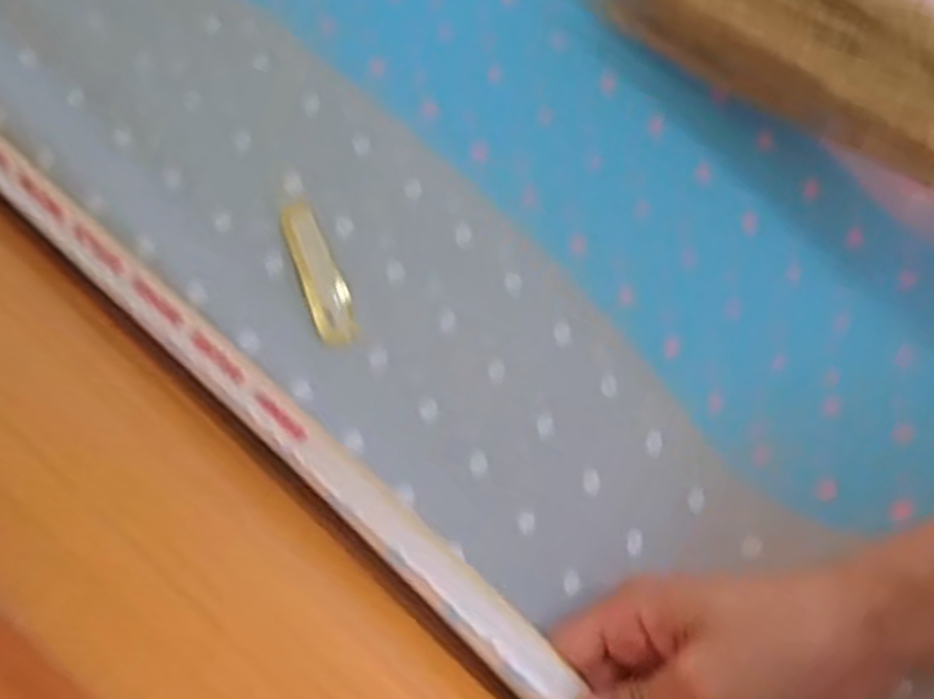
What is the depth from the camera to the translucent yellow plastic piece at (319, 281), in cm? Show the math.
Edge pixels: (295, 201), (344, 345)
Physical span across the view: about 6.4 cm
Span in the image = sqrt((344 - 295)^2 + (345 - 201)^2) = 152 px
Focal length: about 910 px
Depth = focal length * physical span / span in the image = 910 * 6.4 / 152 = 38.3 cm
